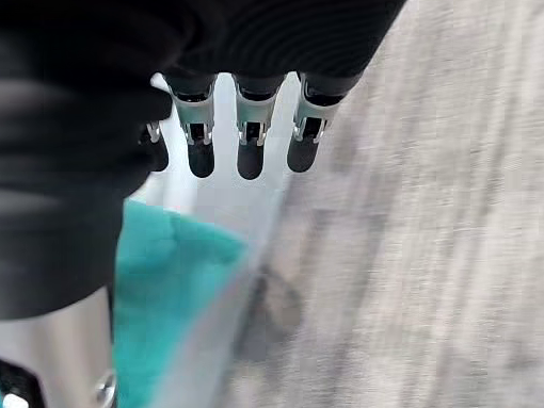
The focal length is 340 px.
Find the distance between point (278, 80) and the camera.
11.2 cm.
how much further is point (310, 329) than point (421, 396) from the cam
5.9 cm.
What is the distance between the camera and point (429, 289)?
33.3 cm.
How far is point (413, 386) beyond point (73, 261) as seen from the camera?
25.3 cm.
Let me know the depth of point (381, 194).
38.3 cm.
